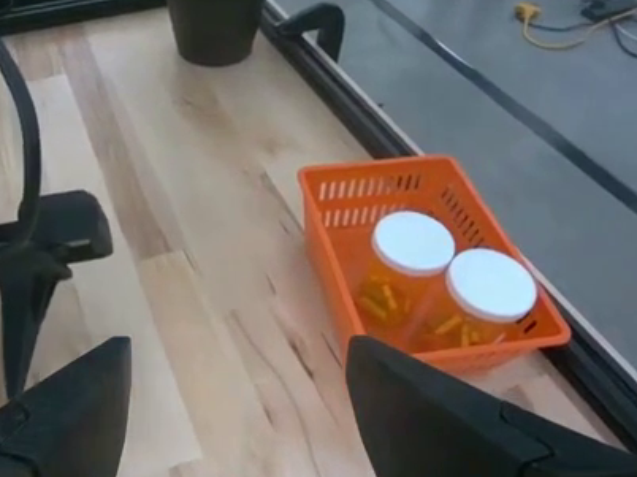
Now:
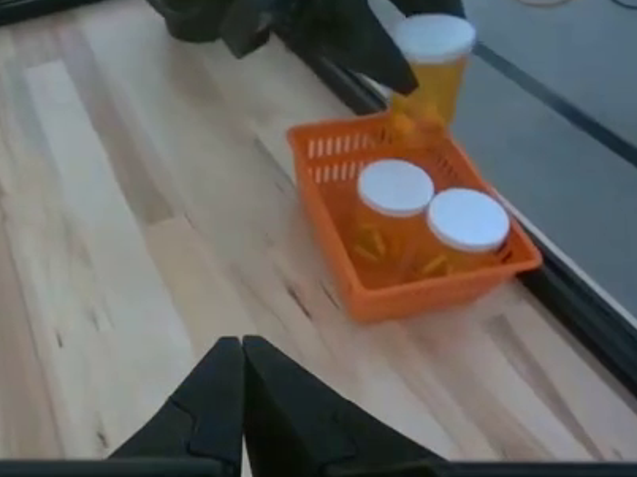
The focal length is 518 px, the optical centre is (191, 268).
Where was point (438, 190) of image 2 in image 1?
[459, 250]
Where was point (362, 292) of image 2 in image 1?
hidden
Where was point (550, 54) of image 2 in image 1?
[559, 97]
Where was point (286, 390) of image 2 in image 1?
on the gripper
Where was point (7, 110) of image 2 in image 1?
[4, 123]
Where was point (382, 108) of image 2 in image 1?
[397, 149]
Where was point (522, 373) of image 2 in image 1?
hidden
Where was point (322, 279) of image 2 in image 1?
[326, 333]
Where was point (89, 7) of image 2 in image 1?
[99, 22]
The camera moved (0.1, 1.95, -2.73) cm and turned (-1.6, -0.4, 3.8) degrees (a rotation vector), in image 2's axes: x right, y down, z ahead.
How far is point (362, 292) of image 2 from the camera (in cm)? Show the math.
In image 1: hidden, so can't triangulate
Estimated depth: about 29.1 cm
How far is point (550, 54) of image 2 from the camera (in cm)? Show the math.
In image 1: (559, 97)
Lens distortion: small
Corrected for the turn = (559, 97) rotated by (1.6, 0.4, -3.8) degrees = (555, 55)
Parallax in x = 555 - 550 = 5 px, too small to triangulate
Estimated depth: about 191.9 cm
